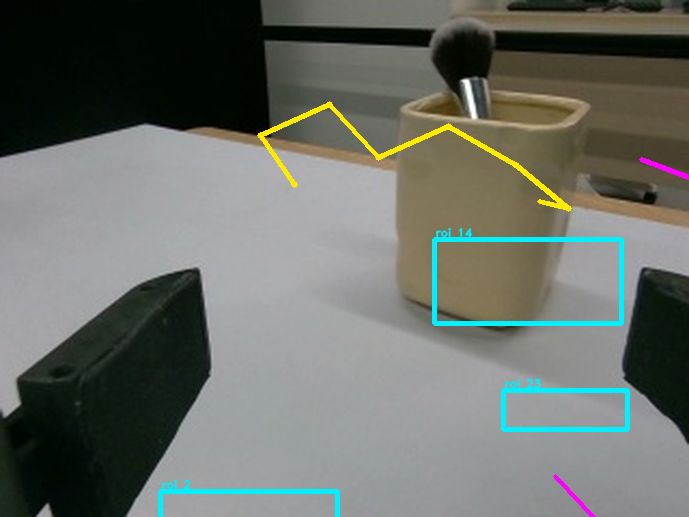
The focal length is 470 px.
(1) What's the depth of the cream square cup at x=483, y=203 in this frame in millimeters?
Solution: Looks like 209 millimeters.
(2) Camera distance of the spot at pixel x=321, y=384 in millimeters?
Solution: I'd say 217 millimeters.
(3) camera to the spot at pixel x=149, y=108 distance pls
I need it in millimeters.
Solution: The depth is 1362 millimeters.
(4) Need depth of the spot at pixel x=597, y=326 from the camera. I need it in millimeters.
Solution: That's 244 millimeters.
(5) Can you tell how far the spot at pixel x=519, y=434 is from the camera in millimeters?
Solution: 185 millimeters, roughly.
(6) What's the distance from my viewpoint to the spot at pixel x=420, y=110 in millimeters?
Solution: The spot at pixel x=420, y=110 sits about 237 millimeters away.
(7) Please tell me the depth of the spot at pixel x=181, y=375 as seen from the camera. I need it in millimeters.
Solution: It's about 76 millimeters away.
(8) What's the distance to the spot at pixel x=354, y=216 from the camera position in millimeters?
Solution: Somewhere near 386 millimeters.
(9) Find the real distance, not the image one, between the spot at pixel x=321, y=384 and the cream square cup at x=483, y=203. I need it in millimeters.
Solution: Just about 111 millimeters.
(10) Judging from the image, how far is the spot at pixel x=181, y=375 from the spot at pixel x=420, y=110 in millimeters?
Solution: Somewhere around 197 millimeters.
